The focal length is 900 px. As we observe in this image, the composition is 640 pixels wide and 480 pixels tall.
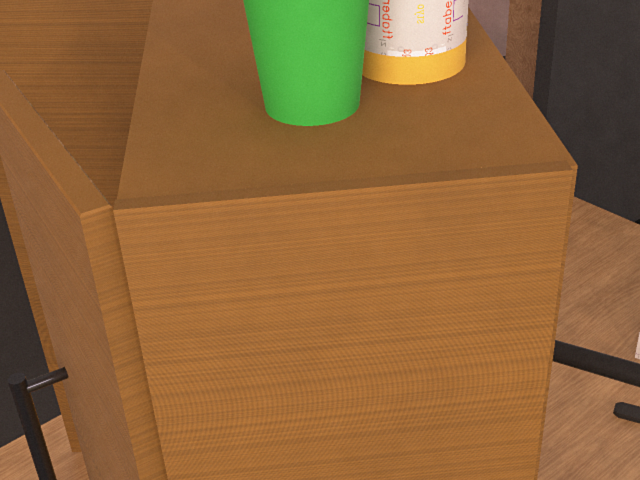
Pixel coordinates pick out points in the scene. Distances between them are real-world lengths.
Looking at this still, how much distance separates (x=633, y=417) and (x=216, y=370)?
69.5cm

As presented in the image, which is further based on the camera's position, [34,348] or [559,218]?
[34,348]

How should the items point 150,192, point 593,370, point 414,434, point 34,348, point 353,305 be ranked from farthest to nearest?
point 34,348 → point 593,370 → point 414,434 → point 353,305 → point 150,192

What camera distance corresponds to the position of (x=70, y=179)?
1.286 feet

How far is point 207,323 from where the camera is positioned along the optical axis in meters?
0.405

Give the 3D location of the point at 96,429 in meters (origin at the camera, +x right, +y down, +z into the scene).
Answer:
(-0.134, 0.114, 0.541)

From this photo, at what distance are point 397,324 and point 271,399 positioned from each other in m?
0.072

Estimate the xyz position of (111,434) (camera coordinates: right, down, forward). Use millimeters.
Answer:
(-113, 106, 491)

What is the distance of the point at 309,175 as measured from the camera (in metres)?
0.385

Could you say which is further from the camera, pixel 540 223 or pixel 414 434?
pixel 414 434

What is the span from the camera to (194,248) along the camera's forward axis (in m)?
0.382

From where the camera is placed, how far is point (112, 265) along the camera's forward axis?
0.386 meters

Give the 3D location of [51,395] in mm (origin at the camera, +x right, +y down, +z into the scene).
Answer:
(-582, 337, 1958)

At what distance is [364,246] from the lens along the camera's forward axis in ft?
1.278

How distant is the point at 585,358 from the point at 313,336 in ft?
1.793

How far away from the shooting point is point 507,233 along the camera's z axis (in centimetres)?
39.3

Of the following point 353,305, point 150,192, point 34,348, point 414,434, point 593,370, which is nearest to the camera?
point 150,192

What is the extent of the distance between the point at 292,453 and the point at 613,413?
0.640 metres

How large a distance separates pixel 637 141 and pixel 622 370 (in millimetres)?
1508

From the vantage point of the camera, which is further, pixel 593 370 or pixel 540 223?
pixel 593 370

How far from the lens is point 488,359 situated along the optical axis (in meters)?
0.432

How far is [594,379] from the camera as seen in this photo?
3.420 ft

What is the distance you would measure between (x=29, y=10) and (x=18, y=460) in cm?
51.1
